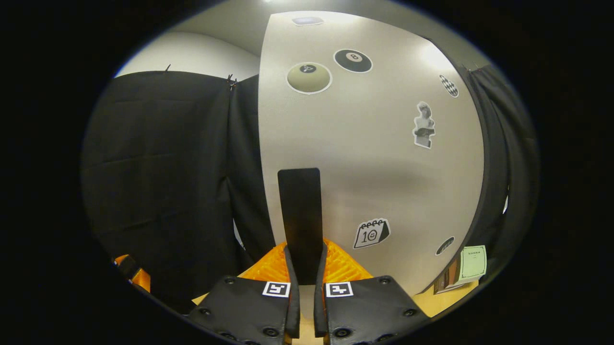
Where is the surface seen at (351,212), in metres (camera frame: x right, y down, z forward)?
(0.046, 0.043, 0.150)

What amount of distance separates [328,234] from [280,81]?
0.20 m

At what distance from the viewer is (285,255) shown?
109 millimetres

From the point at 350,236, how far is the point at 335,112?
15.0 centimetres

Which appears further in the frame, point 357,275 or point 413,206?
point 413,206

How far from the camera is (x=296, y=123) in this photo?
0.14 meters

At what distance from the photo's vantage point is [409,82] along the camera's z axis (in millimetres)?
120

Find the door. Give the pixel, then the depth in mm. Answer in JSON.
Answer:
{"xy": [383, 167], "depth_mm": 140}

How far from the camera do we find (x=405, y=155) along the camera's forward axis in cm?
13.8

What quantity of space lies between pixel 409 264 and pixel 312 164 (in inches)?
8.96

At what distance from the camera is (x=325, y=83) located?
132 millimetres

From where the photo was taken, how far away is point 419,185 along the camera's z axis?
14.2cm

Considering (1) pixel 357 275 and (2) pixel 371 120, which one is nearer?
(1) pixel 357 275

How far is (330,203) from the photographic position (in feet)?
0.49

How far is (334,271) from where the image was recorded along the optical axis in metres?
0.09

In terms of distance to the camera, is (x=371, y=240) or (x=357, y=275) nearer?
(x=357, y=275)

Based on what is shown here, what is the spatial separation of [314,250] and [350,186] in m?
0.08

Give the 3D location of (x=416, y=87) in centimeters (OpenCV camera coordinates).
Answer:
(13.4, -12.4, 12.0)
